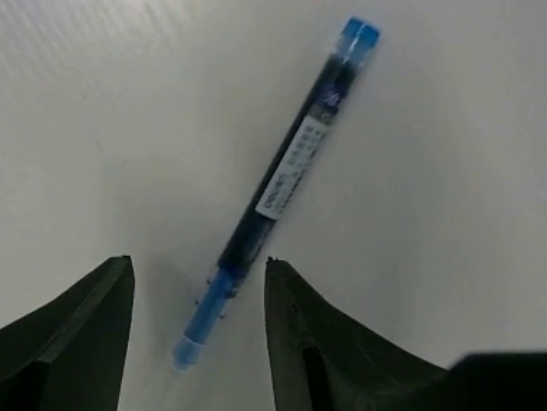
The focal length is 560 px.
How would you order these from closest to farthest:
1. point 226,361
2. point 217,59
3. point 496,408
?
point 496,408 < point 217,59 < point 226,361

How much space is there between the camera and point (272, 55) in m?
0.154

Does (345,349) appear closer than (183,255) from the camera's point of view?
Yes

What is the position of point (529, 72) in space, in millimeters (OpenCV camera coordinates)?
(70, -37, 162)

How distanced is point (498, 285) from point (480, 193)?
31 mm

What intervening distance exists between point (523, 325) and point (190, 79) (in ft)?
0.420

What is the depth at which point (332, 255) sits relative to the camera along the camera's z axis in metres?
0.172

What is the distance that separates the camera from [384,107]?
0.161 meters

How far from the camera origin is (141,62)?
0.498 ft

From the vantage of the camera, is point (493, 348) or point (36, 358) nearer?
point (36, 358)

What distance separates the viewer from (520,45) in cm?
16.0

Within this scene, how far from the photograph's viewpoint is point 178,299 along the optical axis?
0.171 m

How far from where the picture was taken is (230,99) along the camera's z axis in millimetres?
157

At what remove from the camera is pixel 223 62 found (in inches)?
6.05

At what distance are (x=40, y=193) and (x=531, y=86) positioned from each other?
0.143 metres

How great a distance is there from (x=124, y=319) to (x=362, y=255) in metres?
0.073

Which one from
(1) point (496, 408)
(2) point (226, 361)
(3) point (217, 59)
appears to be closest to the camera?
(1) point (496, 408)

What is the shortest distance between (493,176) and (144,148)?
0.101m

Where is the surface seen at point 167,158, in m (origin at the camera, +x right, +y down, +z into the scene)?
(-0.031, -0.013, 0.160)

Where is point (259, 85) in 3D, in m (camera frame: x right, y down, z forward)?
(-0.004, -0.033, 0.156)

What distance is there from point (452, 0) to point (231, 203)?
8.2 cm

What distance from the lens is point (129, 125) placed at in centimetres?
15.6

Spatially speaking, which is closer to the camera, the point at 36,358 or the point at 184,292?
the point at 36,358
